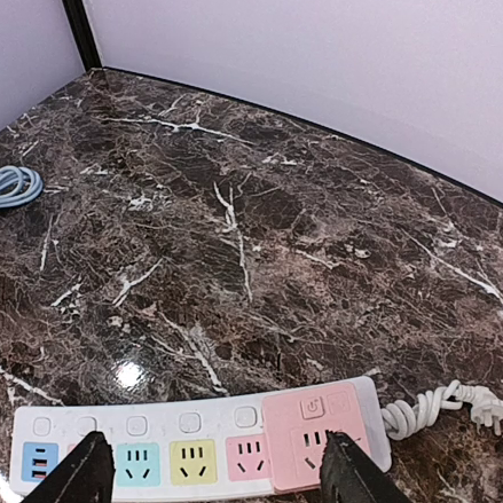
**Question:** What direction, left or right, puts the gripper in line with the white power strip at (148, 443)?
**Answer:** Left.

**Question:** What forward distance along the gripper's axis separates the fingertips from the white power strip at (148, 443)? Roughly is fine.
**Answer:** 0.12 m.

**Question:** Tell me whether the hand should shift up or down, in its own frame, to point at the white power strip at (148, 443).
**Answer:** Down.

